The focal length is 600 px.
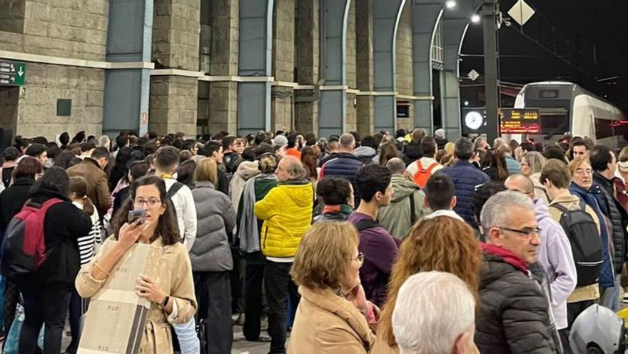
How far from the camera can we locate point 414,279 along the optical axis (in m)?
1.77

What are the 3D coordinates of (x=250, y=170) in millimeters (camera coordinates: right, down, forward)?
(-683, -69, 6371)

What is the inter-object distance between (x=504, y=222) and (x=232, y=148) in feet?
20.7

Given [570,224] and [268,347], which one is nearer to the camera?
[570,224]

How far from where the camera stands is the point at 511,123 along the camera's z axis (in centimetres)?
1443

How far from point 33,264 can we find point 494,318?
11.0 ft

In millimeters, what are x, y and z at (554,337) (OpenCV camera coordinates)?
(992, 663, 2463)

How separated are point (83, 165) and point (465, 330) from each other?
195 inches

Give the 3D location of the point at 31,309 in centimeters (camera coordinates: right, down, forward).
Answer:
(-209, 98, 441)

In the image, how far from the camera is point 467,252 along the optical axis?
7.47 ft

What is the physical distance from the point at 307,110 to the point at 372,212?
19704mm

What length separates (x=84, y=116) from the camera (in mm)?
13609

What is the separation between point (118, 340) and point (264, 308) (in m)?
4.35

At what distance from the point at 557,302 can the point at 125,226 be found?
2622mm

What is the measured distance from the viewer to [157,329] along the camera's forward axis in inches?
119

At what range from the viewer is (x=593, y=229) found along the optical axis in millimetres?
4258

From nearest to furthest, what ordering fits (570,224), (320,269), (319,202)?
(320,269)
(570,224)
(319,202)

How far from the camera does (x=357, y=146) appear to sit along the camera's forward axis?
980 cm

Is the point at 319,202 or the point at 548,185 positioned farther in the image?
the point at 319,202

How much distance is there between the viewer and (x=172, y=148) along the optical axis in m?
5.11

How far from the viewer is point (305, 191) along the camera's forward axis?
17.7ft

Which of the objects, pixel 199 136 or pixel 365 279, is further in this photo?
pixel 199 136

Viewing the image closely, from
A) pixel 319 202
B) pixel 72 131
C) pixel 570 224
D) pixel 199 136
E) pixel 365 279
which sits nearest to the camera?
pixel 365 279
